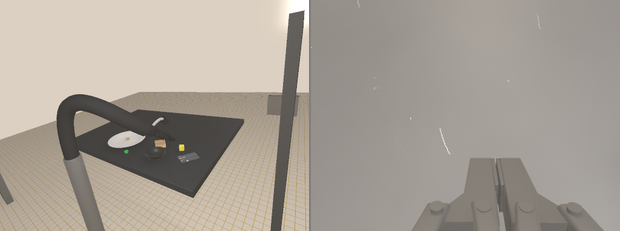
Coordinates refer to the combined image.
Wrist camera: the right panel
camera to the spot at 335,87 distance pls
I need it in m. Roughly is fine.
Somewhere near 0.19 m.
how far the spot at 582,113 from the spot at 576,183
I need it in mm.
Approximately 44 mm.
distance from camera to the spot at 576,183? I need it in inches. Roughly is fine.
Its depth is about 5 in.
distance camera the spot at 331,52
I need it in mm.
About 221 mm.
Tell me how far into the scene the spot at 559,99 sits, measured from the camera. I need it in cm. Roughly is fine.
Maybe 15 cm.
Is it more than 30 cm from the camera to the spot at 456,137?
no
